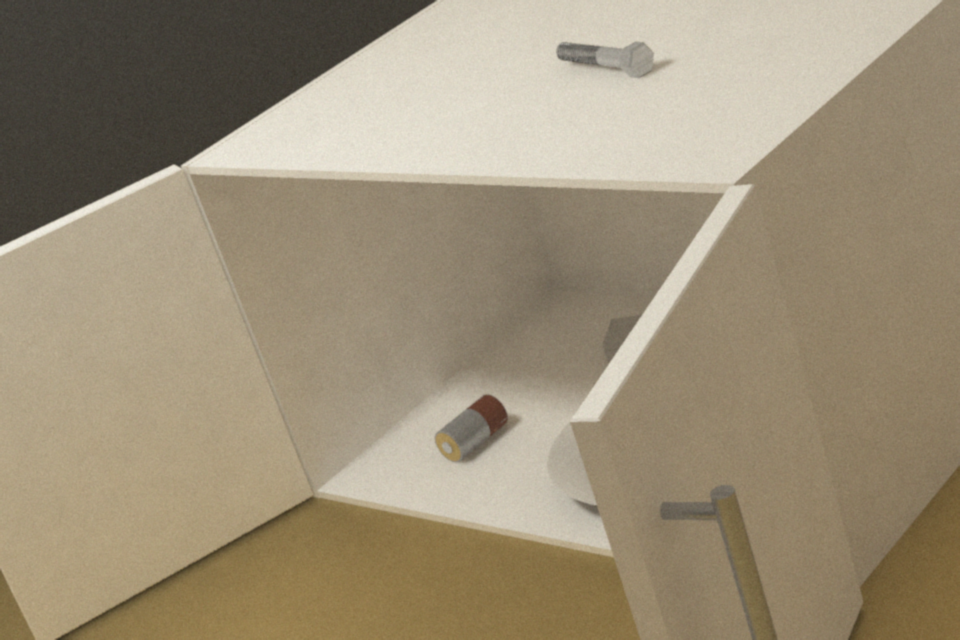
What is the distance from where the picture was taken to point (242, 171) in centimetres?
119.7

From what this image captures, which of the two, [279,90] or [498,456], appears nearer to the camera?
[498,456]

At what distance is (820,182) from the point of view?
100.1 centimetres

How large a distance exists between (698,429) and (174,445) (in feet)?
1.71

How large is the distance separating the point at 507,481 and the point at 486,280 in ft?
0.76

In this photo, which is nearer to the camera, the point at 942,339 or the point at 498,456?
the point at 942,339

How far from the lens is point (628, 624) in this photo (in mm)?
1097

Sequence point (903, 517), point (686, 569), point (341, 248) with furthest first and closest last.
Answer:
point (341, 248) → point (903, 517) → point (686, 569)

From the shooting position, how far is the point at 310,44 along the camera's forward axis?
6.023 ft

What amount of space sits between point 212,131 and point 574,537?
0.79 m

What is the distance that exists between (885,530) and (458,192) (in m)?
0.48

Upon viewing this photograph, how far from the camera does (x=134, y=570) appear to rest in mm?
1289

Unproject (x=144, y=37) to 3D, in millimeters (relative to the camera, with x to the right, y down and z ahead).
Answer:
(-318, -268, 1783)

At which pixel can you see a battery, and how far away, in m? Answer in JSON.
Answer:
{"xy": [471, 428], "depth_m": 1.311}

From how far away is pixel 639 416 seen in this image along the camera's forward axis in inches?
31.75

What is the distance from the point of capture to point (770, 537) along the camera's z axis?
0.93m

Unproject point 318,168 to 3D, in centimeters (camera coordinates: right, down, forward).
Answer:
(-9.9, -9.3, 115.1)

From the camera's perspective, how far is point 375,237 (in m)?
1.36
